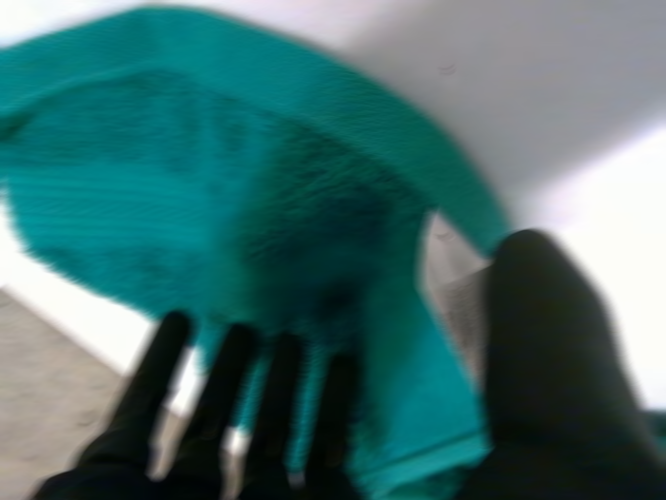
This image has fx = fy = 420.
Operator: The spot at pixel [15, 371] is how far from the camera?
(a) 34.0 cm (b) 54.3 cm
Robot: b
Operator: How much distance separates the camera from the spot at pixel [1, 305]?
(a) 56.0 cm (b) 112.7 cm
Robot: a
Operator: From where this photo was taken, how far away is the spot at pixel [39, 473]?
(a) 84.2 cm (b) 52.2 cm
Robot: b
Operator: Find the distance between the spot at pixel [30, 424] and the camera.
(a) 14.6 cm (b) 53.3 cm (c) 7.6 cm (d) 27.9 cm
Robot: b
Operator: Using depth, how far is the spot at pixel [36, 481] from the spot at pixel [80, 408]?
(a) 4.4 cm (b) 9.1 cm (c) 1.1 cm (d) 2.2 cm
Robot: b
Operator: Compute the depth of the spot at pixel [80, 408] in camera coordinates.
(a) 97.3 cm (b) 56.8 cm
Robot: b
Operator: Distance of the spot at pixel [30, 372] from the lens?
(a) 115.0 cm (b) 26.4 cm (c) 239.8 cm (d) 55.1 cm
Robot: d
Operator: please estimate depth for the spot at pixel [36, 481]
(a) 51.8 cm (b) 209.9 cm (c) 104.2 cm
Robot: a
